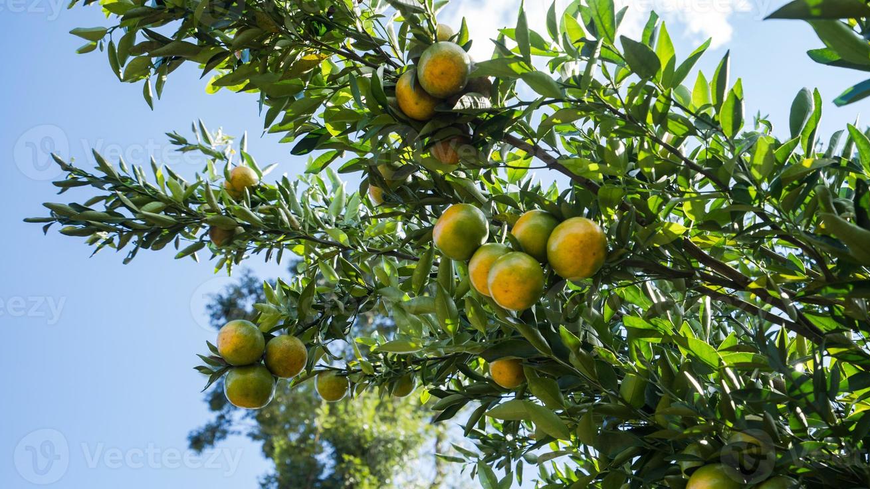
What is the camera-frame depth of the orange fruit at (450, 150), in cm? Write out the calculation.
Edges: (434, 143), (469, 143)
Actual size across the view ≈ 5.1 cm
Size in the image = 469 − 434 = 35 px
Focal length ≈ 700 px
Depth = focal length × actual size / size in the image = 700 × 5.1 / 35 = 102.0 cm
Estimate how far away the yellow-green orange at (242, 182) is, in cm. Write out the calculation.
Edges: (227, 192), (254, 170)
Actual size across the view ≈ 8.5 cm
Size in the image = √((254 − 227)² + (192 − 170)²) = 35 px
Depth = focal length × actual size / size in the image = 700 × 8.5 / 35 = 170.0 cm
